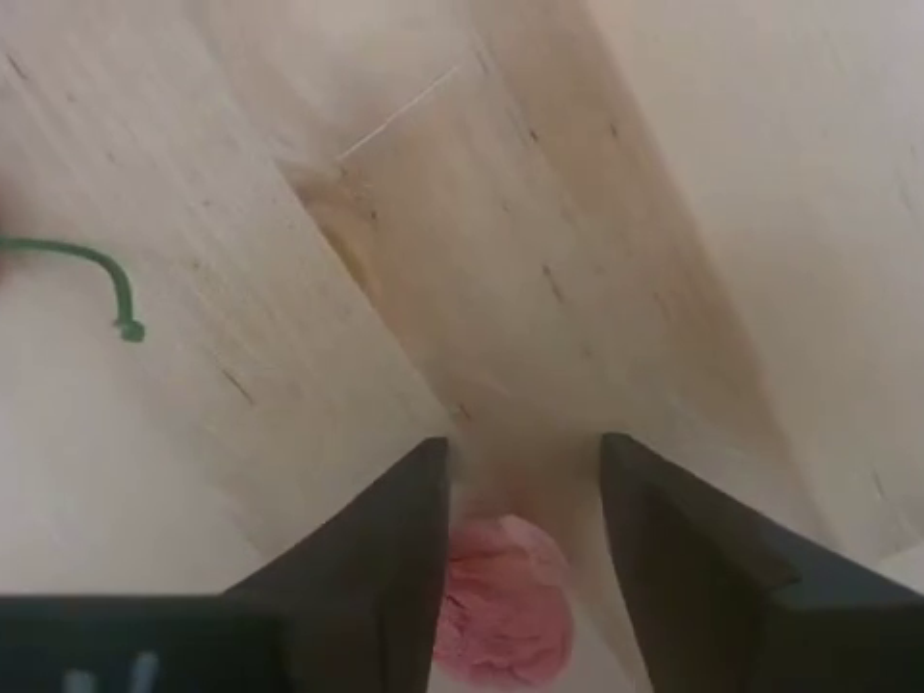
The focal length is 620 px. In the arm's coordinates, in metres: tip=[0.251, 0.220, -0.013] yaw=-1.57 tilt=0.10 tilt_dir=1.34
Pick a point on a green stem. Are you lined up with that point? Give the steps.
Green stem: pixel (56, 247)
Where the gripper would land: (533, 457)
Offset right in the image ~ -0.078 m
Offset up in the image ~ 0.036 m
Image right, in the arm's axes = (cos(yaw), sin(yaw)) = (cos(-1.57), sin(-1.57)) = (0.001, -1.000)
Image up, in the arm's axes = (-sin(yaw), cos(yaw)) = (1.000, 0.001)
Move = offset right * image right + offset up * image up = -0.078 * (0.001, -1.000) + 0.036 * (1.000, 0.001) = (0.036, 0.078) m
Goal = tip + move = (0.251, 0.220) + (0.036, 0.078) = (0.287, 0.298) m
Length of the move = sqrt(0.036**2 + 0.078**2) = 0.086 m
Lined up (within 0.02 m)? 0.086 >= 0.02, so no
